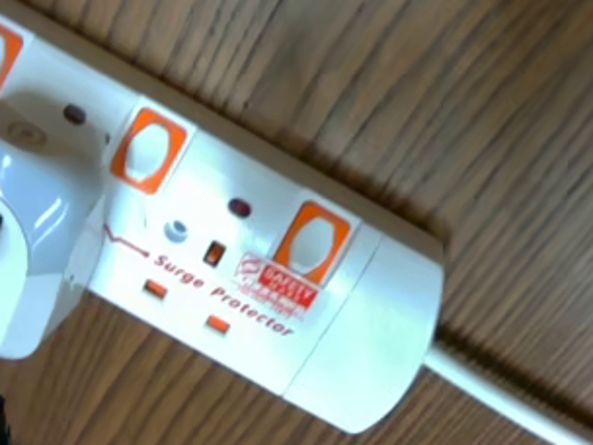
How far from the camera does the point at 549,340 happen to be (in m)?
0.21

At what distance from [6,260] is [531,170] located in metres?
0.15

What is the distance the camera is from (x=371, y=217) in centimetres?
18.8

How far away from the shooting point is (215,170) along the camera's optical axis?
0.18 m

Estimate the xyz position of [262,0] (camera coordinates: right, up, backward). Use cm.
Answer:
(-1.0, 6.5, -18.2)

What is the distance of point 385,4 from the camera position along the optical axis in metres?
0.18

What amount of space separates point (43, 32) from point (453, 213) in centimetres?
13.6

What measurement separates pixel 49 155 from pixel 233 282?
0.211 feet

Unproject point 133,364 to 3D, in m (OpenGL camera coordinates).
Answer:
(-0.062, -0.053, -0.248)

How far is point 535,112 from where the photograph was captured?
0.595 feet

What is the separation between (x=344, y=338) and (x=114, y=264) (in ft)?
0.24

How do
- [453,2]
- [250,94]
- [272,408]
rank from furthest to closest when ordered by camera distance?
[272,408]
[250,94]
[453,2]

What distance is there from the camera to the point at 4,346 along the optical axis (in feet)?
0.58

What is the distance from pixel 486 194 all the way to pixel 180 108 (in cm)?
9.7

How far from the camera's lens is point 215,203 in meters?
0.18

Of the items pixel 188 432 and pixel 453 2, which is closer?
pixel 453 2

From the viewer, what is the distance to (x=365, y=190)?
200 millimetres

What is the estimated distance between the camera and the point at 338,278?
186 millimetres

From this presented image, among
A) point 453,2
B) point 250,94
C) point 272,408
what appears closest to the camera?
point 453,2

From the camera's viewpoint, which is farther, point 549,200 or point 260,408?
point 260,408

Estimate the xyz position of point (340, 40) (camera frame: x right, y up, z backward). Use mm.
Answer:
(13, 54, -183)

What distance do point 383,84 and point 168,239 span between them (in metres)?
0.08

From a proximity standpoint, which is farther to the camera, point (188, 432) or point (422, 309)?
point (188, 432)
